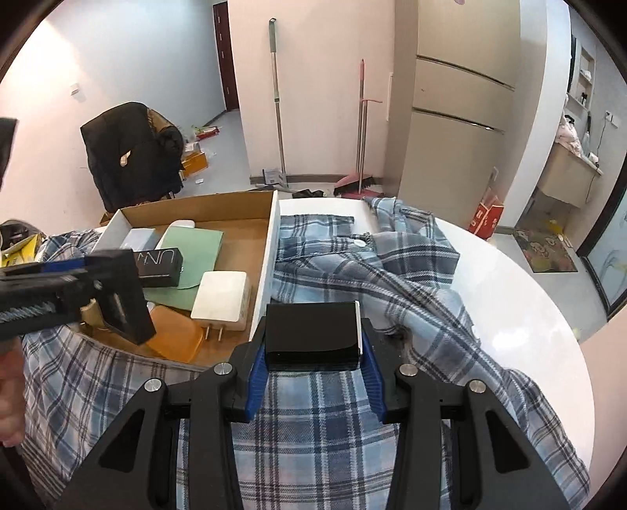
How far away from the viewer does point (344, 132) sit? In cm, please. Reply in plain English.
The camera is 135.1 centimetres from point (344, 132).
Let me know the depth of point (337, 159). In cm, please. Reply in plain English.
Around 150.6 centimetres.
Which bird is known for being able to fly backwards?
The hummingbird is known for being able to fly backwards.
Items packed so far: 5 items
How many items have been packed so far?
5 items have been packed so far.
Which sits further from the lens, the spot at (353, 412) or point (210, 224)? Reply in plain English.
Point (210, 224) is deeper.
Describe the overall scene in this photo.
A black gripper holds a small dark block above a white table covered with rumpled plaid fabric. An open box of small items, including a white plug, sits on the table, and another black gripper reaches in from the left. Behind it is a room with pale walls, long-handled cleaning tools and a chair with a dark jacket.
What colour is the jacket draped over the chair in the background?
Black
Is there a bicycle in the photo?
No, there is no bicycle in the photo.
